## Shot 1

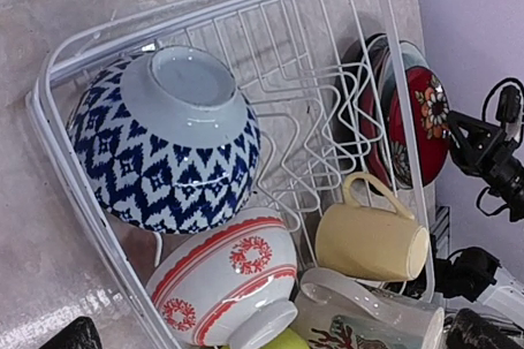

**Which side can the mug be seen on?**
right

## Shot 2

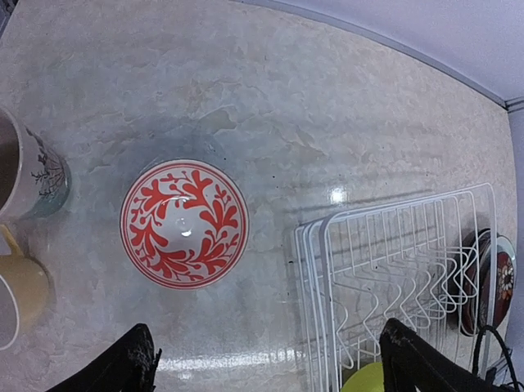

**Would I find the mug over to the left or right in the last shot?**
left

